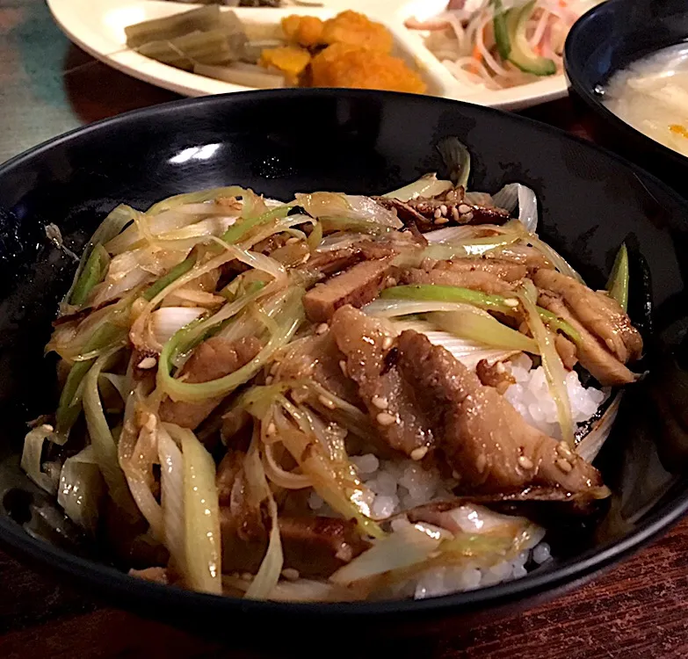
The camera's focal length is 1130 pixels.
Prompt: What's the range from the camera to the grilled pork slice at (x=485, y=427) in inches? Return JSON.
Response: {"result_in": 10.4}

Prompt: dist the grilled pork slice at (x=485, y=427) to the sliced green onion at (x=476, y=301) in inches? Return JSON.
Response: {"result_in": 1.7}

